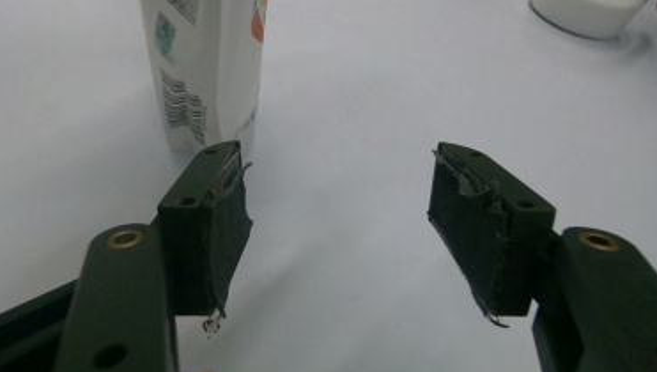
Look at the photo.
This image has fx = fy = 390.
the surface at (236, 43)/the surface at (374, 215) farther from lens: surface at (374, 215)
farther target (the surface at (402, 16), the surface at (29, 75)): surface at (402, 16)
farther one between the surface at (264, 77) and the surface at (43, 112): surface at (264, 77)
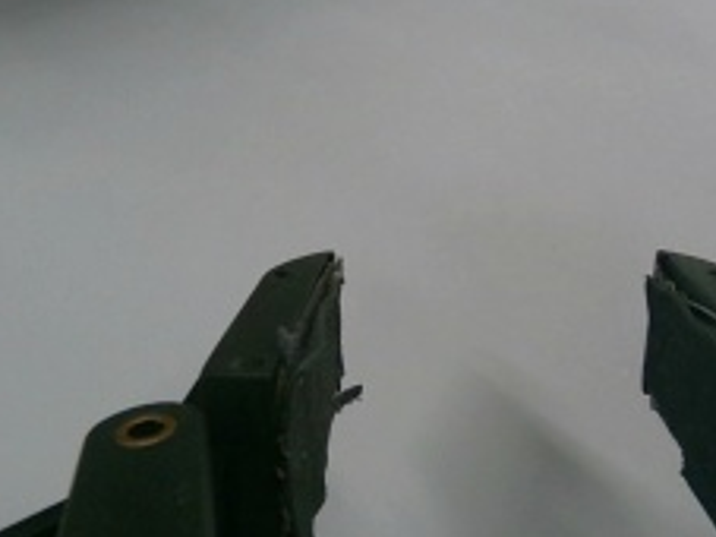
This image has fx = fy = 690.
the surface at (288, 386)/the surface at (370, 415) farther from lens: surface at (370, 415)
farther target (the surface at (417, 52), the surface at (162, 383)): surface at (417, 52)
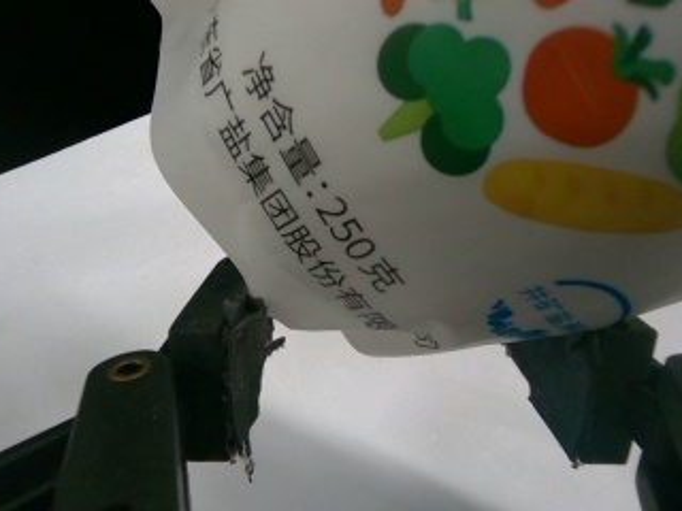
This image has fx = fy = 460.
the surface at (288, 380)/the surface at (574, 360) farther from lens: surface at (288, 380)
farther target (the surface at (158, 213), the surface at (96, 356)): surface at (158, 213)
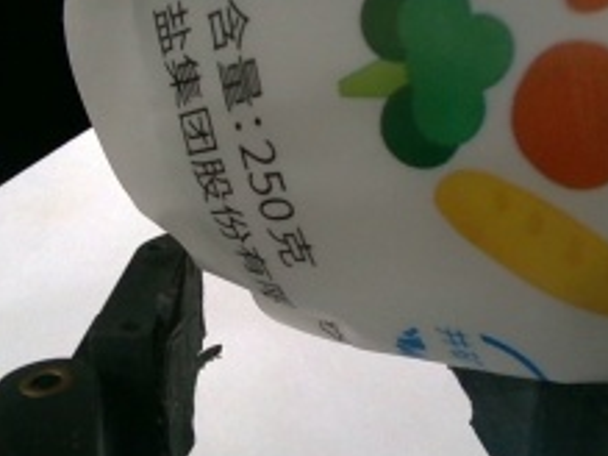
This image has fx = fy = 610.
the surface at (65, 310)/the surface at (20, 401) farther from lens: surface at (65, 310)
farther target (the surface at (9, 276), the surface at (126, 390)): surface at (9, 276)
